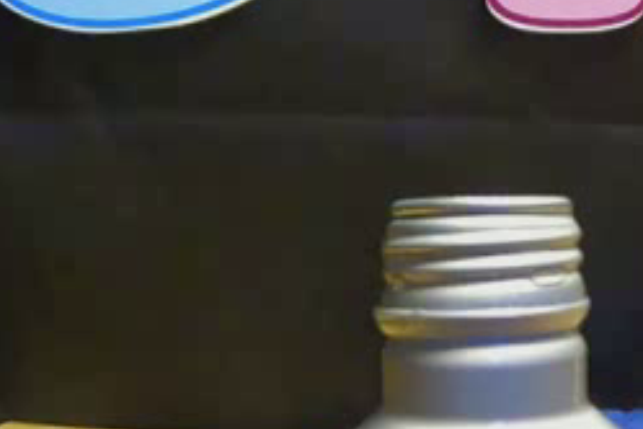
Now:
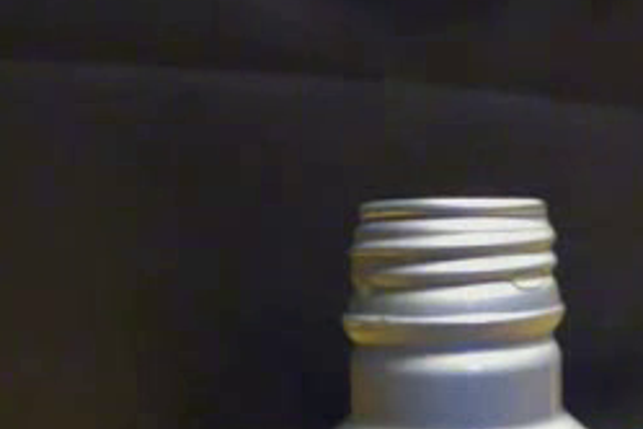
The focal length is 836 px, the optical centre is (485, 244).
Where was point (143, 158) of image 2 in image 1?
[353, 186]
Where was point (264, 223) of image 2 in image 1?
hidden
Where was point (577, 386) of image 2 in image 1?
out of view
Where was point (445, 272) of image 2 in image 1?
moved
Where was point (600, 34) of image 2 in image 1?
out of view
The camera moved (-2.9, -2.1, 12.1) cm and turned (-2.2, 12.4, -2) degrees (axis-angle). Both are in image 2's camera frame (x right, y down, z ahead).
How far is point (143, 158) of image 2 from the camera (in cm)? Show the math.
In image 1: (353, 186)
Lens distortion: too large to triangulate
Estimated depth ≈ 38.6 cm
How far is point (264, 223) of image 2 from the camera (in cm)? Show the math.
In image 1: hidden, so can't triangulate
Estimated depth ≈ 41.5 cm
